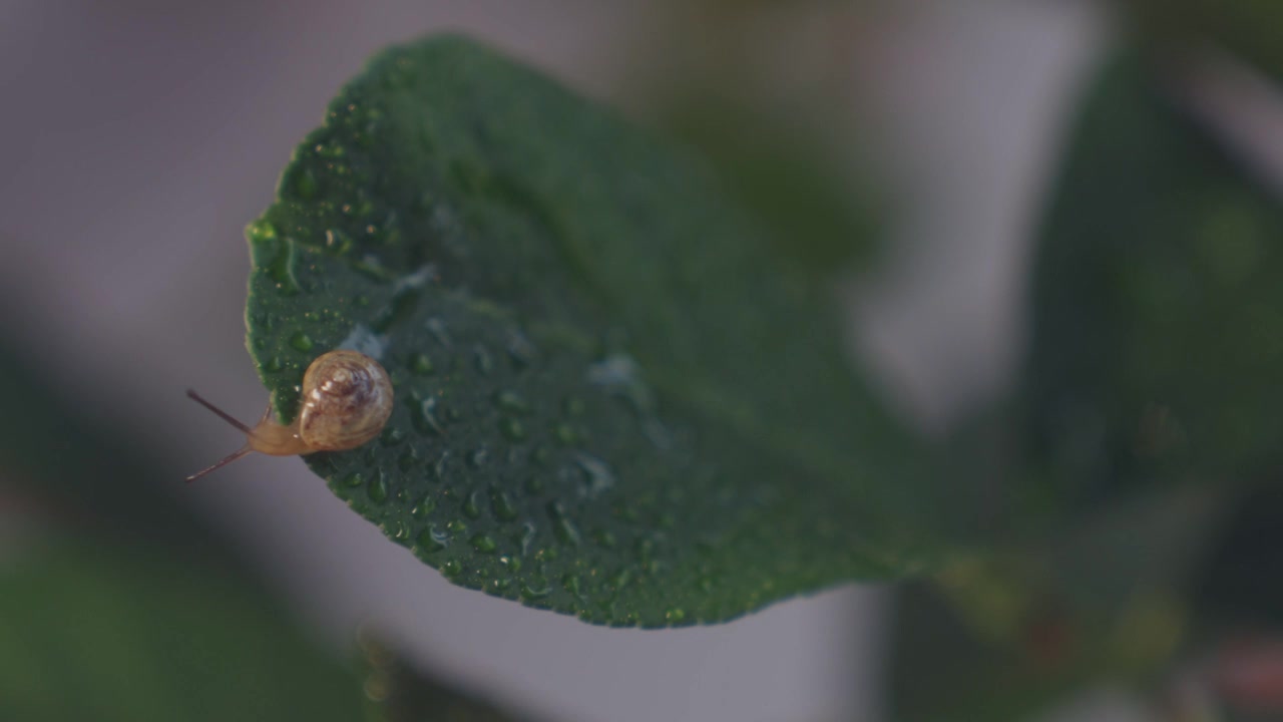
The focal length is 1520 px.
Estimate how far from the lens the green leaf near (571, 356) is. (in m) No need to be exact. Approximately 0.08 m.
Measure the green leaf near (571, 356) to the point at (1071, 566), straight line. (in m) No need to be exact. My estimate is 0.04 m.
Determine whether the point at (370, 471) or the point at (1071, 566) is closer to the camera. The closer one is the point at (370, 471).
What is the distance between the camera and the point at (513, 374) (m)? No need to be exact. It's 0.08 m away.
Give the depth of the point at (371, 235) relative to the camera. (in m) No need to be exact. About 0.08 m.
